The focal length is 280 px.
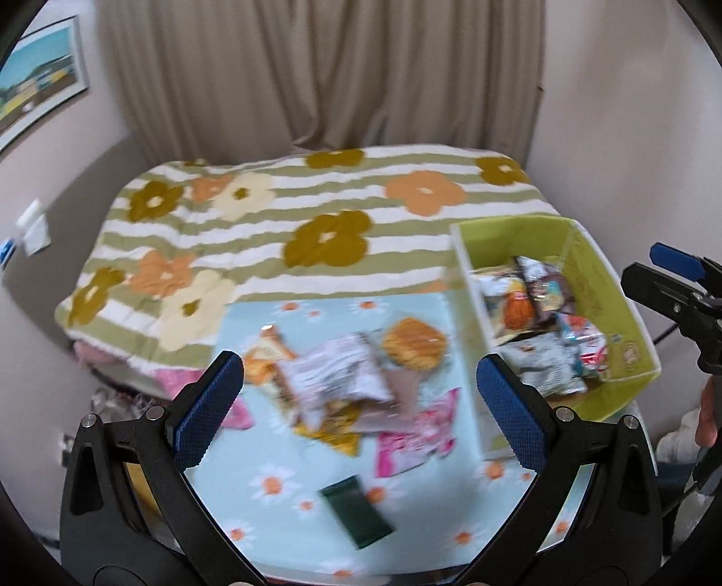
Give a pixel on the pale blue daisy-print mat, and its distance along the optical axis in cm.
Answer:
(280,492), 29.6 cm

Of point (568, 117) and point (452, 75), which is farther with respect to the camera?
point (452, 75)

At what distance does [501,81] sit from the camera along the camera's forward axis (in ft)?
3.450

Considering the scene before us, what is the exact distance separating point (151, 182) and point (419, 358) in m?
1.591

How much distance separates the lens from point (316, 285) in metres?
0.804

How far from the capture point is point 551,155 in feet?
3.583

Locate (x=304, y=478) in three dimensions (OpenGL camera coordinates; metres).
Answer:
(-0.081, -0.290, -0.311)

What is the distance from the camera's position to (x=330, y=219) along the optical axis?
3.284 ft

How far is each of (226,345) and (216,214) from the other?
33.33 inches

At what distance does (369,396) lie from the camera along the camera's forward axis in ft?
0.952

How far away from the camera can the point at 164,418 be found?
6.1cm

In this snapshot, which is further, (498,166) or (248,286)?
(498,166)

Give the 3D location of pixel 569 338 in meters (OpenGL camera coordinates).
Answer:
(0.308, -0.092, -0.317)

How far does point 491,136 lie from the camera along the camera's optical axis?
1.331 m

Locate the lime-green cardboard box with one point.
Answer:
(632, 334)

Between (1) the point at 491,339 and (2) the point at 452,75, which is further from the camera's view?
(2) the point at 452,75

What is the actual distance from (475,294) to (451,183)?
91.7 centimetres

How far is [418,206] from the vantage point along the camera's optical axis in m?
1.019

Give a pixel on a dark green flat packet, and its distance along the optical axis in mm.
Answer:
(357, 512), 274 mm

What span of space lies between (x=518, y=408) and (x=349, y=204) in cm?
103.4
